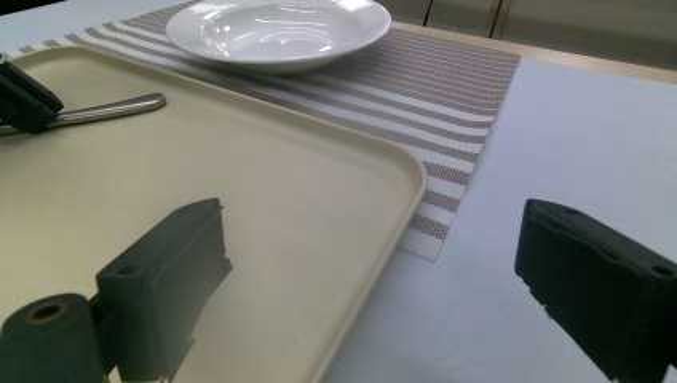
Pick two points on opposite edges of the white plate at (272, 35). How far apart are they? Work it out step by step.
Actual span: about 18.3 cm
Edges: (168, 36), (382, 36)
Apparent span = 382 - 168 = 214 px
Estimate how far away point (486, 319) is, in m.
0.147
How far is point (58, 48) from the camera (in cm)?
32.5
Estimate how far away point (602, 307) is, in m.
0.071
